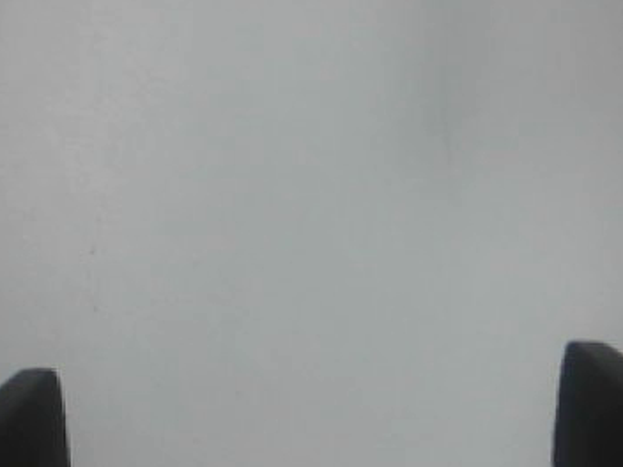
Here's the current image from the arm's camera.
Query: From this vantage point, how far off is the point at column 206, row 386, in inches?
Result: About 13.1 inches.
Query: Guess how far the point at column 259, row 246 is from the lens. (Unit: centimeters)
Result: About 31.8 centimeters.
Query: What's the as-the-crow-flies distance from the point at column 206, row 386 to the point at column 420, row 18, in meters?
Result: About 0.154 meters.
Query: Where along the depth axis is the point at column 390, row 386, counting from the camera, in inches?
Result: About 13.0 inches.
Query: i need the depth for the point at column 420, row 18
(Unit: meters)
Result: About 0.298 meters.
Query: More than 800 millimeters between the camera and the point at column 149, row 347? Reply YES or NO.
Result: NO.
